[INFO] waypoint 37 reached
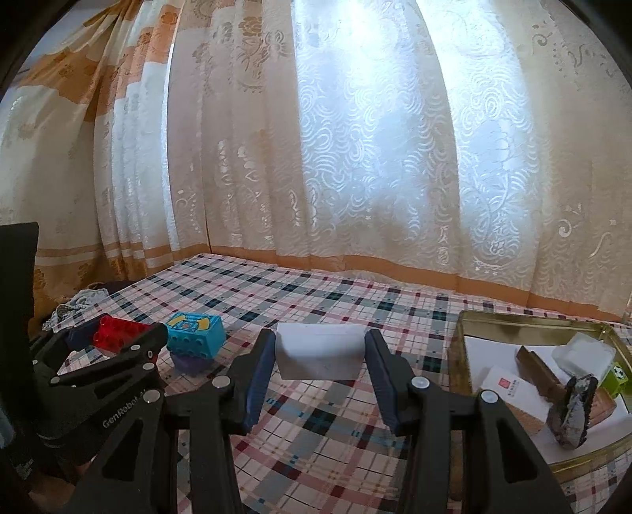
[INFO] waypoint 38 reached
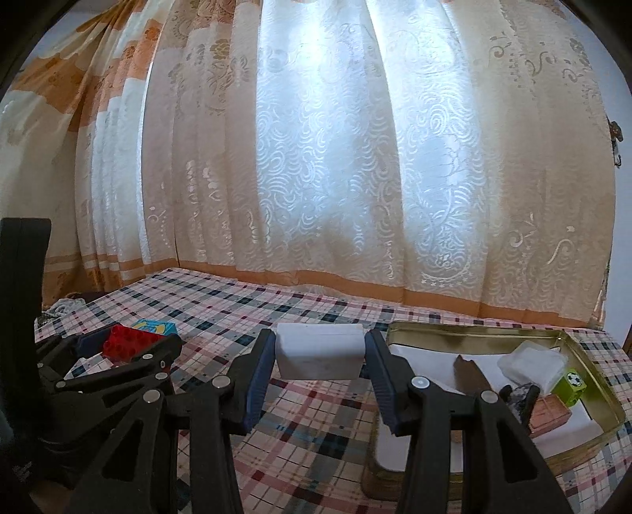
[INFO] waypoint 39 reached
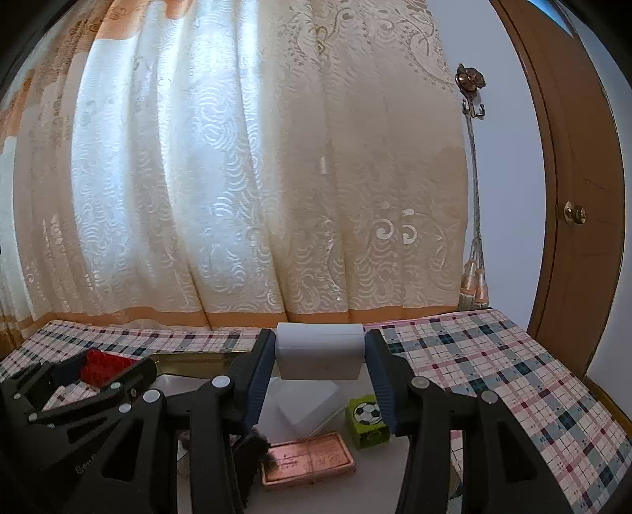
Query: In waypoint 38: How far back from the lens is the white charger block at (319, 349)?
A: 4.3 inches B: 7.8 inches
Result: A
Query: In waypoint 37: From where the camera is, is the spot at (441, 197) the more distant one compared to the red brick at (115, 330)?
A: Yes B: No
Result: A
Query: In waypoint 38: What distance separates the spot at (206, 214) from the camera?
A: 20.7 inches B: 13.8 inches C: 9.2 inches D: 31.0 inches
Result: A
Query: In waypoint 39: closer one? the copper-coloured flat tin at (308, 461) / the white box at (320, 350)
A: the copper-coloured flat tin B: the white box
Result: B
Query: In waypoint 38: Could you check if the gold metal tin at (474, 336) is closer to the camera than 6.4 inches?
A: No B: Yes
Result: A
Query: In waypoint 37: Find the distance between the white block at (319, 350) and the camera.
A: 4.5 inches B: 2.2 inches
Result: A
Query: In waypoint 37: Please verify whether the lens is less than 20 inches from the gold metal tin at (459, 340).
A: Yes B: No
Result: A
